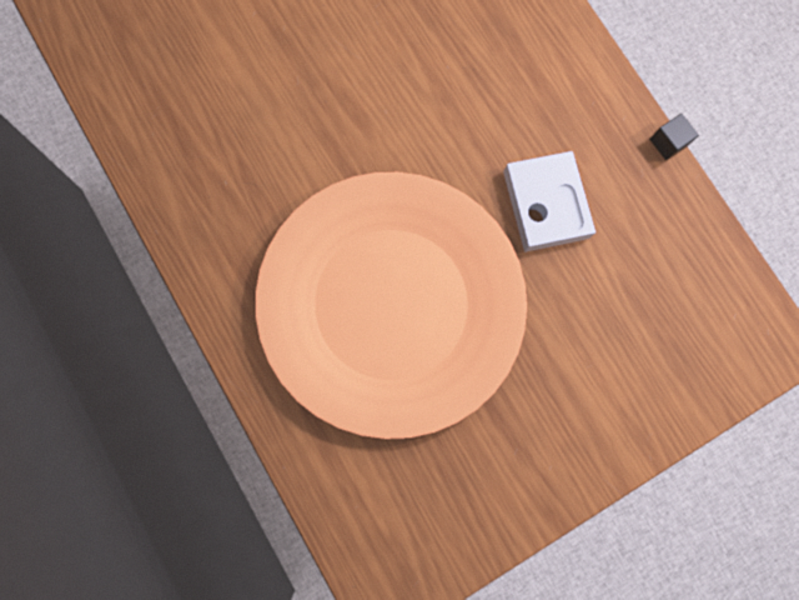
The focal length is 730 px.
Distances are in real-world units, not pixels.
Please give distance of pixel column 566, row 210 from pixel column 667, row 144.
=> 122 mm.
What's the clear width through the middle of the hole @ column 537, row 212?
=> 19 mm.
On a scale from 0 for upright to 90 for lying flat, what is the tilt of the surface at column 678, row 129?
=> 90°.
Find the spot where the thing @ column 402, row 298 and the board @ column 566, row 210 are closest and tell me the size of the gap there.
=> 15 mm.
